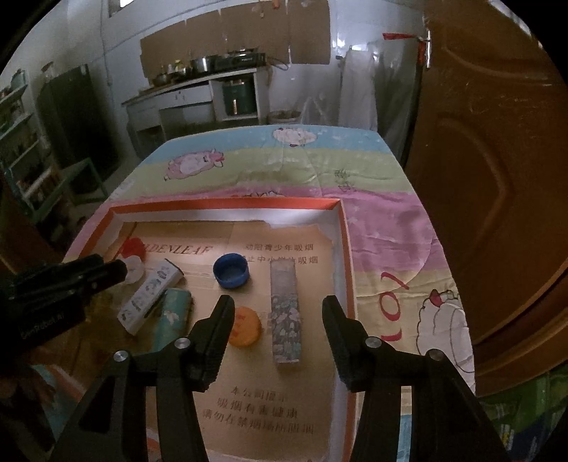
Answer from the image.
Q: Sliding the camera sideways to get the white box near (151, 297) out of the shot quickest, which way should it move, right or left?
A) right B) left
A: A
Q: Suppose the right side of the image were blacked out. Would the teal box near (174, 313) be hidden?
A) yes B) no
A: B
